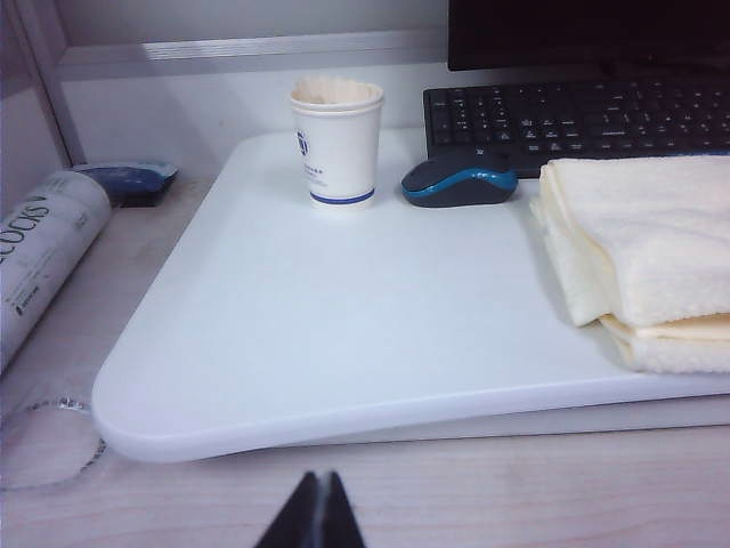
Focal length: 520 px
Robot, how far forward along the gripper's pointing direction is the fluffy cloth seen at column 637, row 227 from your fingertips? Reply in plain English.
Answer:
9.2 inches along the approach axis.
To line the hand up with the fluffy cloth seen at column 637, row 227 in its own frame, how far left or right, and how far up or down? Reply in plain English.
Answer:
Move 6.7 inches to the right and 2.0 inches down.
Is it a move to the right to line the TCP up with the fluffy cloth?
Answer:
yes
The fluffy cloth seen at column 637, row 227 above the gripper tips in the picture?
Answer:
Yes.
